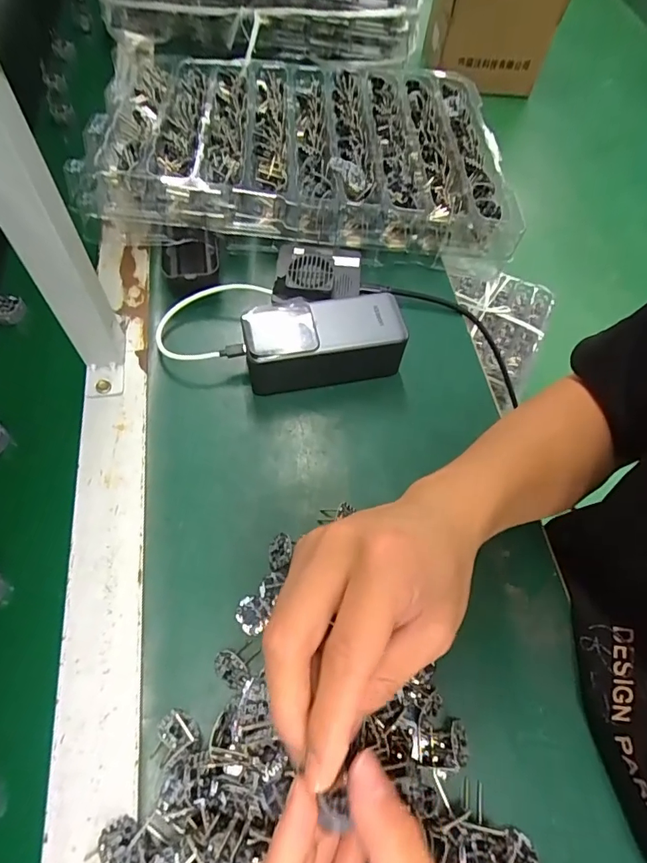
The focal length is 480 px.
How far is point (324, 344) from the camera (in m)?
0.377
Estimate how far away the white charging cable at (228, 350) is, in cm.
42.2
